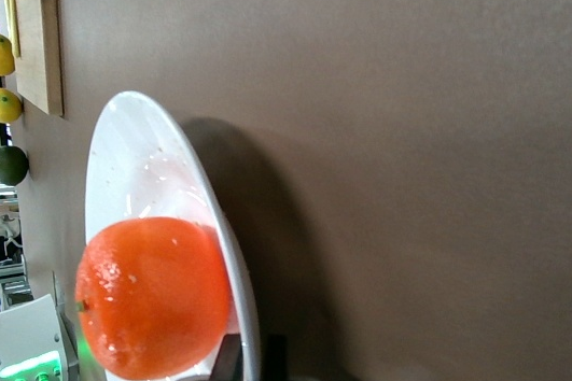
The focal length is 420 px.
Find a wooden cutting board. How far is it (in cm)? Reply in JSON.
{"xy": [39, 73], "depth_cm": 50.7}
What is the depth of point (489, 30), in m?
0.091
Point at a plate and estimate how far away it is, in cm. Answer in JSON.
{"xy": [144, 170], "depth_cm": 23.0}
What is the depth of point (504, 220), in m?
0.092
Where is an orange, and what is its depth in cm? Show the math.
Position in the image: (152, 294)
Edges: (139, 219), (167, 374)
Size in pixels = √((167 - 139)² + (374 - 219)²) = 158 px
True size ≈ 6.3 cm
Distance = focal length · true size / size in pixels = 420 · 6.3 / 158 = 16.7 cm
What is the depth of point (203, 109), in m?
0.202
